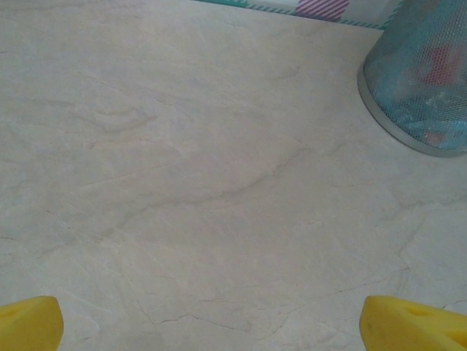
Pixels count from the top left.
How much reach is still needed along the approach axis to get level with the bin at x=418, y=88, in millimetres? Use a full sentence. Counting only the direction the gripper points, the bin at x=418, y=88 is ahead of the jaw tips by 331 mm.
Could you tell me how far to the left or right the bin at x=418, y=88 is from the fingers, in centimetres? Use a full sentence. Taken left-right from the claw, the bin at x=418, y=88 is located 26 cm to the right.
